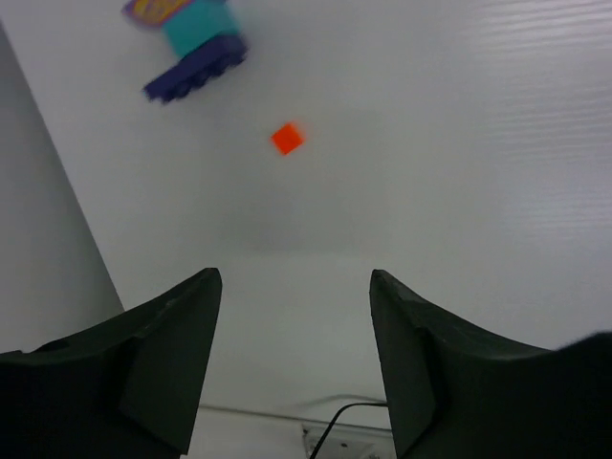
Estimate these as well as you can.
Depth check: which is nearer the camera, the spot at (514, 70) or the tiny orange brick at pixel (286, 139)?

the spot at (514, 70)

Between the spot at (341, 343) and the spot at (363, 117), which is further from where the shot was taken?

the spot at (341, 343)

Compute the depth of the spot at (67, 386) in camera coordinates.

around 5.6 cm

Depth of the spot at (299, 285) from the viewer?

around 30.5 cm

